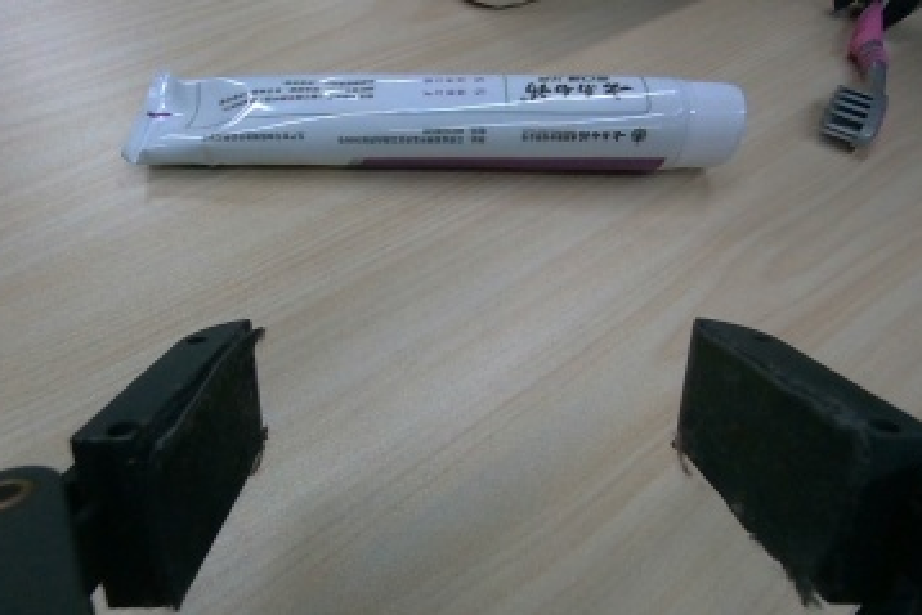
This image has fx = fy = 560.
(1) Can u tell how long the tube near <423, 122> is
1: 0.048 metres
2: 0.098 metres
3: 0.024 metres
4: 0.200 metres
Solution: 4
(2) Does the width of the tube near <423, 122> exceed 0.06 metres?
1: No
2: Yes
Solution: 1
